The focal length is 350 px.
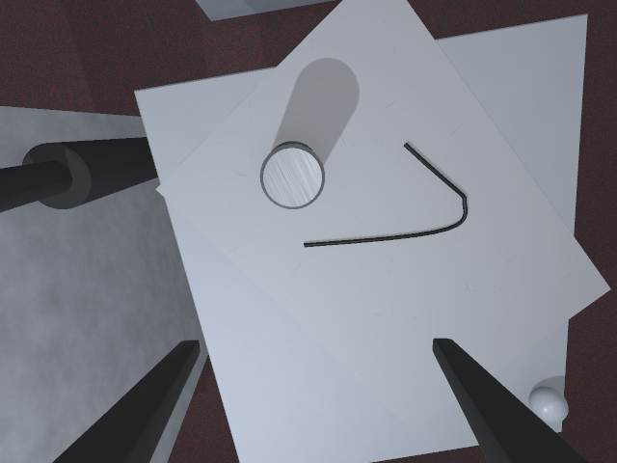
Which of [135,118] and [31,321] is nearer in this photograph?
[31,321]

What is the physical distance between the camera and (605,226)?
4.668 feet

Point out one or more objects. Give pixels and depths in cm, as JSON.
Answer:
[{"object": "can", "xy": [292, 176], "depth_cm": 39.1}, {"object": "ball", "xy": [549, 404], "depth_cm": 58.0}]

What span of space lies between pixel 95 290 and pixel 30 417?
0.700 ft

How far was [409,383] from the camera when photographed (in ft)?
2.01

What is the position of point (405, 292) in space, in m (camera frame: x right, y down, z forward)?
(0.156, 0.098, 0.561)

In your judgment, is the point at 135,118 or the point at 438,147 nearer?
the point at 438,147

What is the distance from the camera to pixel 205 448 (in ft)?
5.46

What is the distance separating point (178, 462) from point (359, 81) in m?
1.92

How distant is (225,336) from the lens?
57.1cm

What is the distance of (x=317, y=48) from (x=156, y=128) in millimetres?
241

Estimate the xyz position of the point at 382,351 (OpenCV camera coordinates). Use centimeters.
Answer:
(12.5, 20.3, 59.1)

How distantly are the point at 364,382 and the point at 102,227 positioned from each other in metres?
0.56

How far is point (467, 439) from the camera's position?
0.65m

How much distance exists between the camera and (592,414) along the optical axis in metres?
1.70

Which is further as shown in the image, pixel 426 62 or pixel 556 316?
pixel 556 316

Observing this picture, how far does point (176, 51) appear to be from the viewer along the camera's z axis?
118.0 centimetres

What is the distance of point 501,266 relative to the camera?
55.5 cm
